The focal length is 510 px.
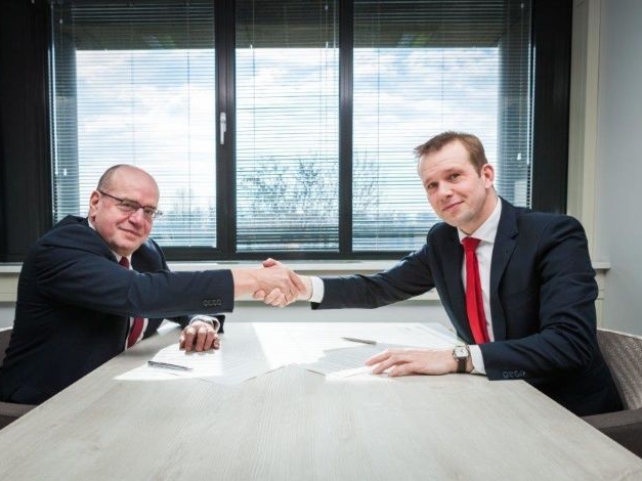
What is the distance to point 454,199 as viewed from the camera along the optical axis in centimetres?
165

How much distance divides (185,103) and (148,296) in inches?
85.3

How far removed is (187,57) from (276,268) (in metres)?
1.97

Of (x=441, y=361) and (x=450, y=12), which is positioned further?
(x=450, y=12)

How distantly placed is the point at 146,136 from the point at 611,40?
2817 millimetres

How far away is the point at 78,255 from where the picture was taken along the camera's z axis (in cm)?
145

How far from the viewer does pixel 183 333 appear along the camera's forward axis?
1.56 meters

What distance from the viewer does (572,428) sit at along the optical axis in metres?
0.89

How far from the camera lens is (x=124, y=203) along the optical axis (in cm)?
165

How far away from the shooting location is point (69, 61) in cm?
323

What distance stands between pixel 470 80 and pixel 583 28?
2.31 feet

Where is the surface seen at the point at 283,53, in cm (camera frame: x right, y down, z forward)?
(-24, -118, 324)

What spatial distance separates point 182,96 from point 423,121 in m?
1.54

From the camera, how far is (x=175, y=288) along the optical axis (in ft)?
4.62

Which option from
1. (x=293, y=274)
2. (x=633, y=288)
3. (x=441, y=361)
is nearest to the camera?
(x=441, y=361)

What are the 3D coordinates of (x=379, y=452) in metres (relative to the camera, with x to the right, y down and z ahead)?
(0.09, 0.32, 0.79)

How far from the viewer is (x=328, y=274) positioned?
3.07 metres

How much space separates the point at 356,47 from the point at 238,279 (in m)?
2.21

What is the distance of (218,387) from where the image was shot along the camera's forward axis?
1119 millimetres

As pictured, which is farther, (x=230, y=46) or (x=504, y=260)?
(x=230, y=46)

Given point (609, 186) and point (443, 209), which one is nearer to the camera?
point (443, 209)

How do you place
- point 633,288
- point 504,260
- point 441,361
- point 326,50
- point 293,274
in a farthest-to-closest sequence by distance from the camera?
1. point 326,50
2. point 633,288
3. point 293,274
4. point 504,260
5. point 441,361

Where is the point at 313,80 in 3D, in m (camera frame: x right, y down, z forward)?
(-0.05, -1.02, 3.26)
